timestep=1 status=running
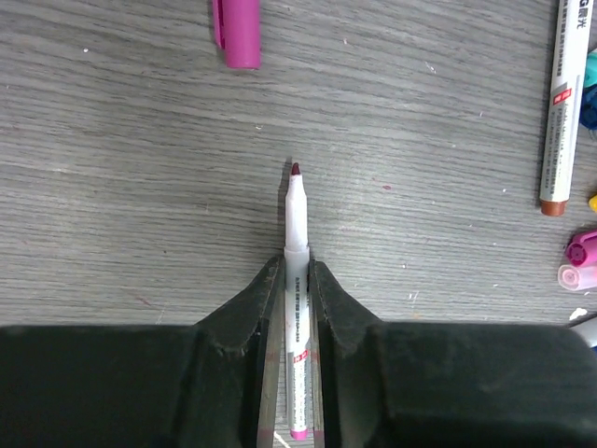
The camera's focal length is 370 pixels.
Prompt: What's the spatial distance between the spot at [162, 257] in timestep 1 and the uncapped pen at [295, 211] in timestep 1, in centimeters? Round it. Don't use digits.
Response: five centimetres

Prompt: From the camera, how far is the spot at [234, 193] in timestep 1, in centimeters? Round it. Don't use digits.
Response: fourteen centimetres

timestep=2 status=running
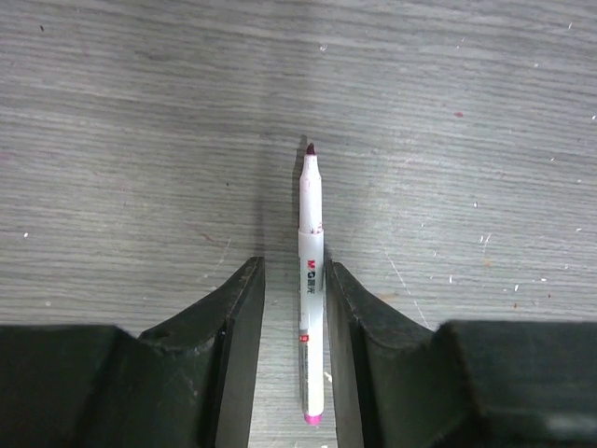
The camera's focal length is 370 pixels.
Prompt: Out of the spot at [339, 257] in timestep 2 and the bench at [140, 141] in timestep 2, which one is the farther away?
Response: the spot at [339, 257] in timestep 2

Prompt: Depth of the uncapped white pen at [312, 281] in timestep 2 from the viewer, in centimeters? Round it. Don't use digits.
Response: fifteen centimetres

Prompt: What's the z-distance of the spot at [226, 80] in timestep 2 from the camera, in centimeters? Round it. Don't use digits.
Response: twelve centimetres

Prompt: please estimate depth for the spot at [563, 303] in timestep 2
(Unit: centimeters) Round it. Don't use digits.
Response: eighteen centimetres

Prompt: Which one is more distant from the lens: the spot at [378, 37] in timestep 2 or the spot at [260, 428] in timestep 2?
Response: the spot at [260, 428] in timestep 2

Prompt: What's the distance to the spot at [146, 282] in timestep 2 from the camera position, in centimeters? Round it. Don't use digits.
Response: fifteen centimetres

